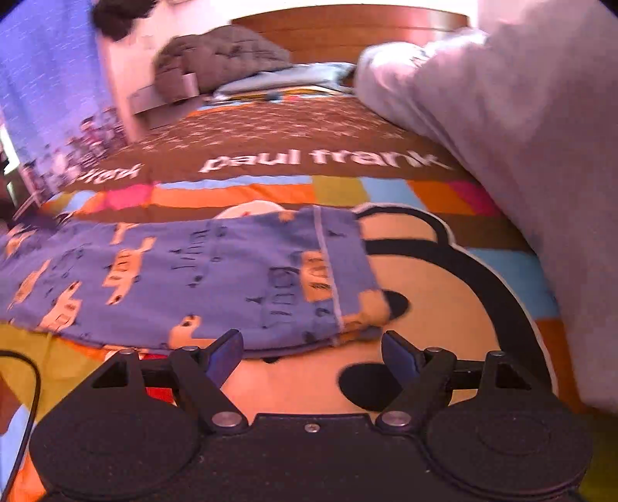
how far away is the bedspread at 270,192 from the camera in this shot
Give it in millimetres. Format: JSON
=> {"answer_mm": 346}
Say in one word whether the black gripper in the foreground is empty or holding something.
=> Empty
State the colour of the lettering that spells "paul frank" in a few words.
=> White
Determine the distance from the bedspread at 270,192 to the dark quilt at 219,58. Give it in millimetres. Format: JSON
=> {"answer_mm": 1280}
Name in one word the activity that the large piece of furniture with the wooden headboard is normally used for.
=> Sleeping
What is the distance between the camera and the spot at 521,135 (millimetres)? Format: JSON
=> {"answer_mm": 141}
